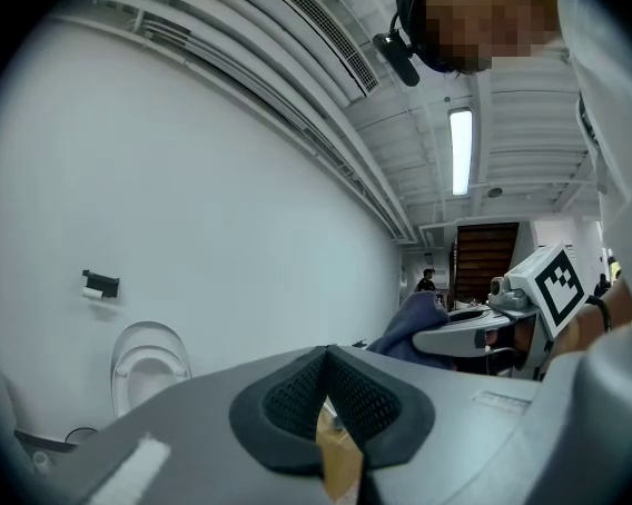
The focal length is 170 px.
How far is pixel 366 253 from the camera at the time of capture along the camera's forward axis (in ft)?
7.54

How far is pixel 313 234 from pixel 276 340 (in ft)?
3.12

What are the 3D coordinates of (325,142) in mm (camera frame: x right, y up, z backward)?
(81, 1065, -1481)

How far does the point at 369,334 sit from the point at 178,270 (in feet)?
8.10

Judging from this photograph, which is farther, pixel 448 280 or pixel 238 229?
pixel 448 280

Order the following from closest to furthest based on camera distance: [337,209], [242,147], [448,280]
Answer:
[242,147], [337,209], [448,280]

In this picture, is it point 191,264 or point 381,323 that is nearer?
point 191,264

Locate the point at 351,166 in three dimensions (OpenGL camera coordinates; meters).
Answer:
(0.366, 0.931, -1.683)

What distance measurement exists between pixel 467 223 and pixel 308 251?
283.1 cm

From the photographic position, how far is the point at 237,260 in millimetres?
997

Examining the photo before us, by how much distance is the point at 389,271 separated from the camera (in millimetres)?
3013

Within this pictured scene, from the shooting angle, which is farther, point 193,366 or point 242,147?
point 242,147

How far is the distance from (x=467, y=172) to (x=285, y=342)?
232.6 cm

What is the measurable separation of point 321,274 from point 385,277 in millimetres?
1731

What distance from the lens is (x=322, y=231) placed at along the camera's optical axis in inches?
63.72

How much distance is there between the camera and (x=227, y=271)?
94.6 centimetres

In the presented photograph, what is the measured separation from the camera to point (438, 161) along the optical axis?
1419 millimetres

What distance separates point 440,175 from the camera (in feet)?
5.15

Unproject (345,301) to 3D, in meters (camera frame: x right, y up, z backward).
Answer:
(0.335, -0.567, -1.845)

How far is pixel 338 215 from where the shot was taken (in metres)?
1.85

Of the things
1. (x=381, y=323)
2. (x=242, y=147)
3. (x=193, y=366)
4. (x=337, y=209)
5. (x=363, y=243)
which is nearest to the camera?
(x=193, y=366)

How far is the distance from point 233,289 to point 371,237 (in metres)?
2.04

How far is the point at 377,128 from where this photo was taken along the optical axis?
1.45 m
